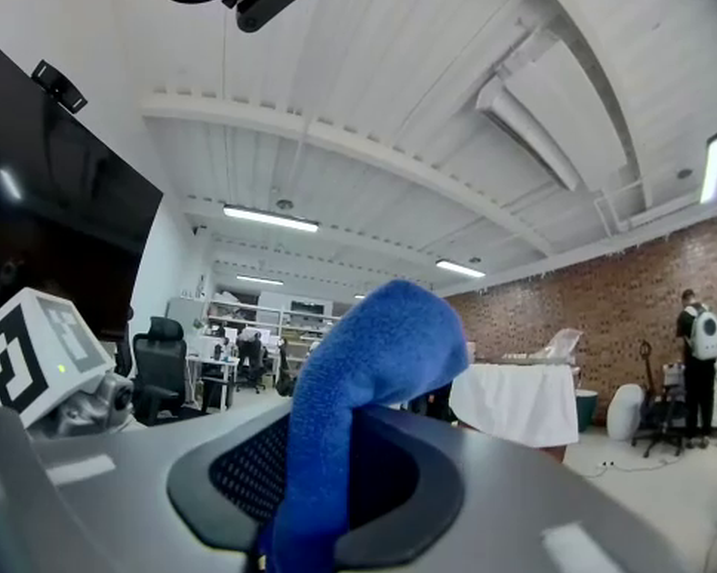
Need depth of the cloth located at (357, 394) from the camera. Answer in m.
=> 0.08 meters
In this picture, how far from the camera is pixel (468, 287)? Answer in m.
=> 4.72 meters
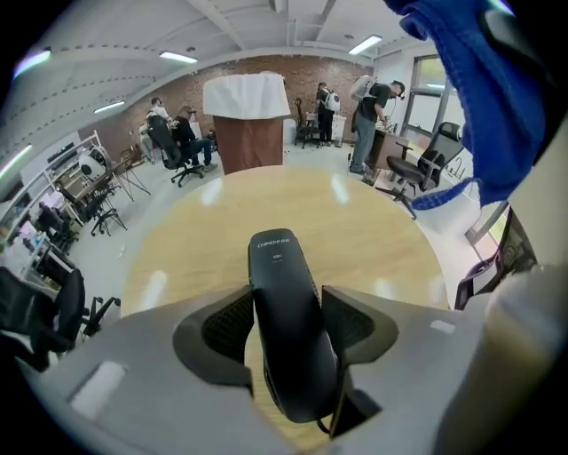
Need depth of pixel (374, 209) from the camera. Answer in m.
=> 0.28 meters
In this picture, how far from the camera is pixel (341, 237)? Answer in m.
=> 0.23 meters
